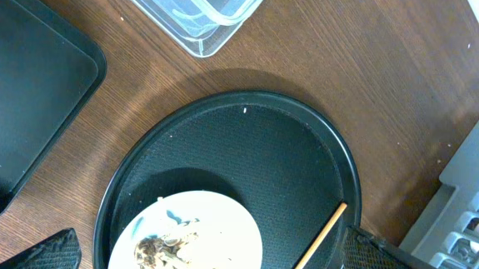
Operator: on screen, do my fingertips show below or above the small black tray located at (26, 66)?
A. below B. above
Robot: A
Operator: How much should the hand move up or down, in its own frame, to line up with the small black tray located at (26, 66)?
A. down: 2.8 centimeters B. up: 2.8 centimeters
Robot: B
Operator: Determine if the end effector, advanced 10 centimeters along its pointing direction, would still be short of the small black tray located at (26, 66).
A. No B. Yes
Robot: B
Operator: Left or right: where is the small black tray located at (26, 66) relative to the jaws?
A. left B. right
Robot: A
